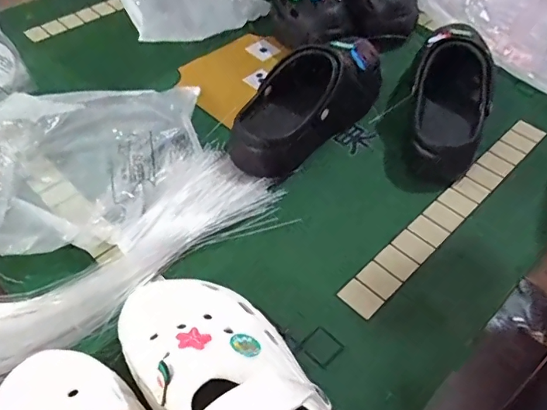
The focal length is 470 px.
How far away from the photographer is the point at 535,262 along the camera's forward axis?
0.518 metres

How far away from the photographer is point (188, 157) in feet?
1.851

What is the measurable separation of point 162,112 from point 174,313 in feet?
1.085

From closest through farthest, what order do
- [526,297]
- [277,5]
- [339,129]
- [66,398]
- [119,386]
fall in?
[66,398] → [119,386] → [526,297] → [339,129] → [277,5]

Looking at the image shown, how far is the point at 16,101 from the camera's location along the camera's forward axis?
23.12 inches

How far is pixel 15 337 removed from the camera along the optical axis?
0.413 meters

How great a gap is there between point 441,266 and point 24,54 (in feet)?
2.209

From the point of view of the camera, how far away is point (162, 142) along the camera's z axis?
573mm

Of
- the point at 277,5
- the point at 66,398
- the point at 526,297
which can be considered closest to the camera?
the point at 66,398

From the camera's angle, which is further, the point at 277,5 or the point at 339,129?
the point at 277,5

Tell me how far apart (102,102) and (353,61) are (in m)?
0.337

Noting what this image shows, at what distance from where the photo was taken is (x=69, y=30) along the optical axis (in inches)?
29.65

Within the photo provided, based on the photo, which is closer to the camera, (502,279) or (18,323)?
(18,323)

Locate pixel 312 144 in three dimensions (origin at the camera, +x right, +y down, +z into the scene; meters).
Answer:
(0.046, -0.071, 0.554)

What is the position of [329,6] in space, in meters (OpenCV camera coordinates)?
(0.084, -0.299, 0.707)

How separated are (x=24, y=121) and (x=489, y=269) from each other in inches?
22.13

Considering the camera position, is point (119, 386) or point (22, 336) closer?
point (119, 386)

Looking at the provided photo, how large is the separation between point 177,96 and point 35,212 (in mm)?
247

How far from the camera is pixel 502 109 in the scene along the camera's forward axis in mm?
655

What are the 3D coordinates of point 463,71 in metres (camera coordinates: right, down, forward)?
(0.241, -0.170, 0.598)

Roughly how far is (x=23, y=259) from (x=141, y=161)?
0.161 metres

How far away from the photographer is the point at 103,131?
1.959 ft

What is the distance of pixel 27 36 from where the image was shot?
28.84 inches
